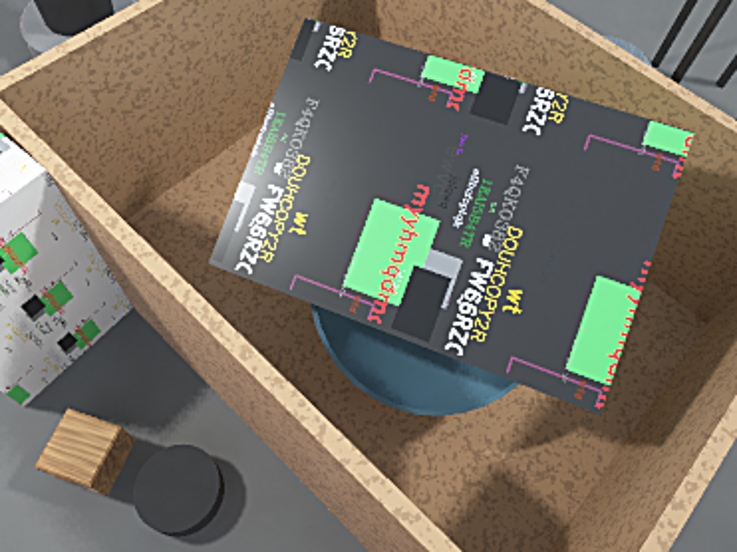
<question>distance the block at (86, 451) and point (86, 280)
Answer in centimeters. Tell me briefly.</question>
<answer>About 10.3 centimetres apart.</answer>
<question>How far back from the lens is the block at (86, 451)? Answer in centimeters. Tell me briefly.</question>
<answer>About 40.7 centimetres from the camera.</answer>
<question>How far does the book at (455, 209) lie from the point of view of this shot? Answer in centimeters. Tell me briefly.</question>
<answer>34.2 centimetres from the camera.</answer>
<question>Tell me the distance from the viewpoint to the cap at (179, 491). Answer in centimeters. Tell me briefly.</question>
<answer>The depth is 41.3 centimetres.</answer>
